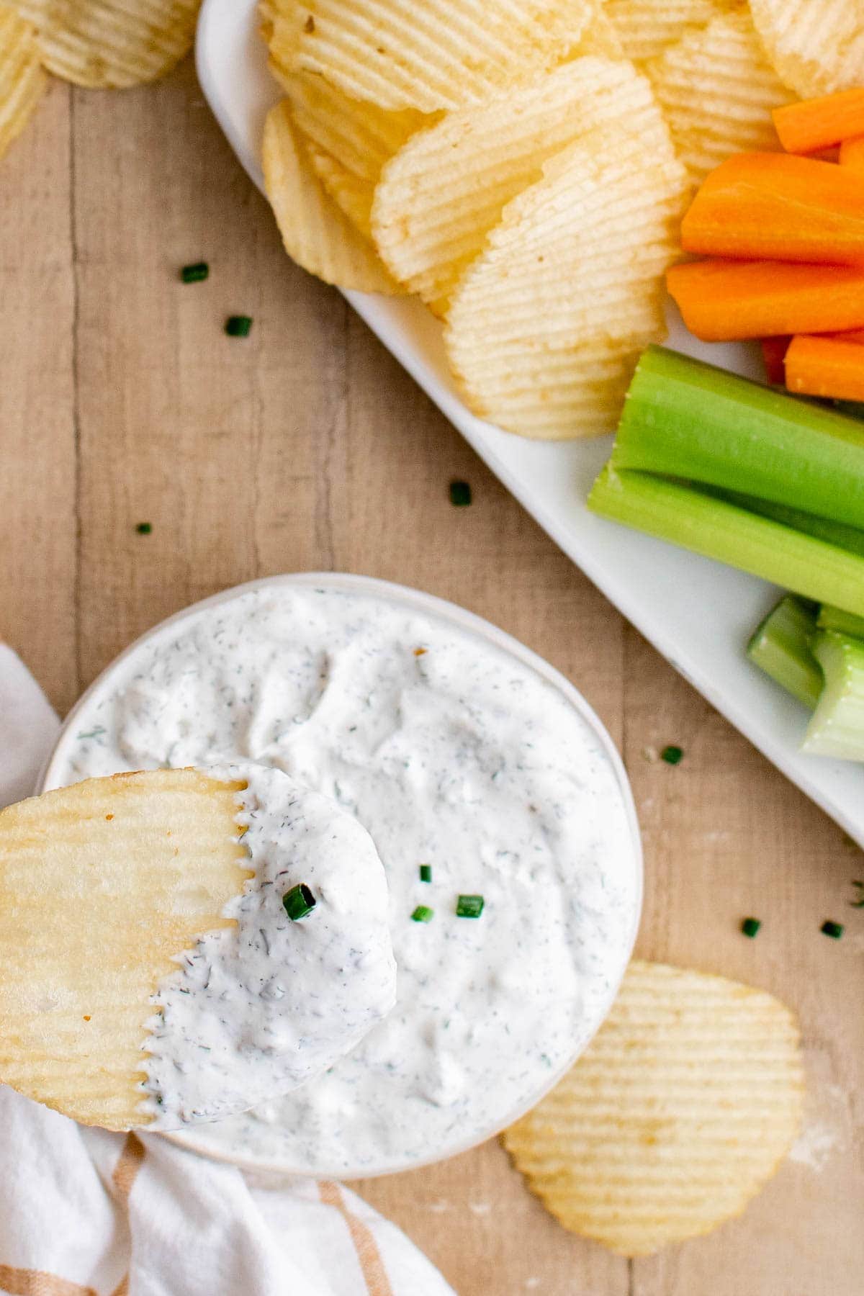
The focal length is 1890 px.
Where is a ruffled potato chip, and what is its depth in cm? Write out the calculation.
Pixel: (572, 284)
Edges: (504, 427), (654, 108)
Size in pixels = sqrt((654 - 504)^2 + (427 - 108)^2) = 353 px
True size ≈ 6.5 cm
Distance = focal length * true size / size in pixels = 1890 * 6.5 / 353 = 34.8 cm
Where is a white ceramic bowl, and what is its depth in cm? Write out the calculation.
Pixel: (441, 615)
Edges: (254, 583), (560, 1076)
Size in pixels = sqrt((560 - 254)^2 + (1076 - 583)^2) = 580 px
True size ≈ 10.6 cm
Distance = focal length * true size / size in pixels = 1890 * 10.6 / 580 = 34.5 cm
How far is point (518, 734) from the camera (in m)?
0.332
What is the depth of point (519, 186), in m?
0.343
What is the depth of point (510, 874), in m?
0.330
